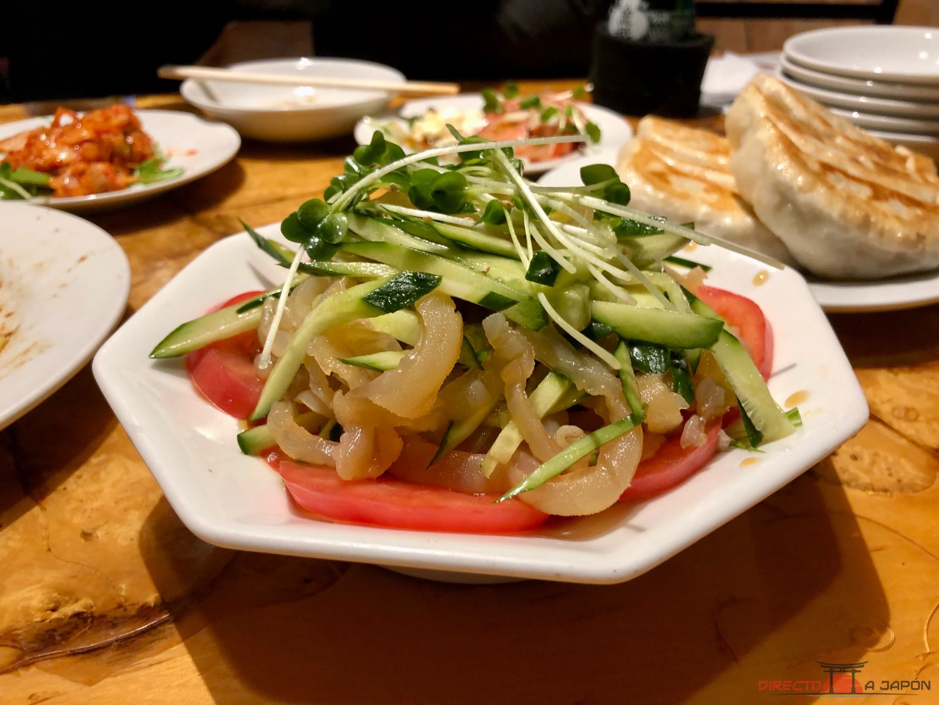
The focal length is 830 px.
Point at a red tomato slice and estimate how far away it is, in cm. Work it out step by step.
Location: (404, 504)
Endpoints: (284, 482), (541, 523)
Apparent size = √((541 - 284)² + (523 - 482)²) = 260 px
Real size ≈ 5.7 cm
Distance from the camera = focal length × real size / apparent size = 830 × 5.7 / 260 = 18.2 cm
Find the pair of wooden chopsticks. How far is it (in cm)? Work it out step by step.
Location: (303, 80)
Endpoints: (157, 71), (458, 91)
Apparent size = √((458 - 157)² + (91 - 71)²) = 302 px
Real size ≈ 17.6 cm
Distance from the camera = focal length × real size / apparent size = 830 × 17.6 / 302 = 48.4 cm
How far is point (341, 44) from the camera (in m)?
0.694
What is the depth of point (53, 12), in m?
0.639
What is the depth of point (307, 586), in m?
0.203
